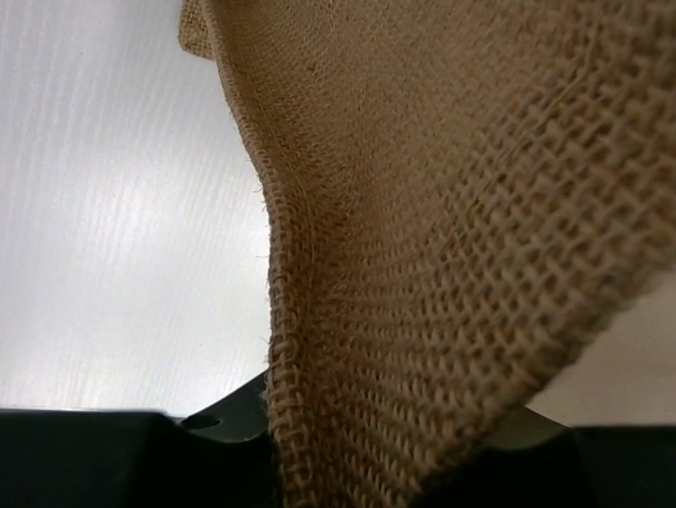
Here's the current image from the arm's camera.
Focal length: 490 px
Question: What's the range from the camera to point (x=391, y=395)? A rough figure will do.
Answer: roughly 7 centimetres

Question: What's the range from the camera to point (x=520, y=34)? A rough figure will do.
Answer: roughly 7 centimetres

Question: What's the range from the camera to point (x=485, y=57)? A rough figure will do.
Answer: roughly 8 centimetres

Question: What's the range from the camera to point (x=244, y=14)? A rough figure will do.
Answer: roughly 19 centimetres

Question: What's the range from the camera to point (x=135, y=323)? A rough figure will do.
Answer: roughly 29 centimetres

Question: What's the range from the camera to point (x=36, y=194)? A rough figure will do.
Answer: roughly 24 centimetres

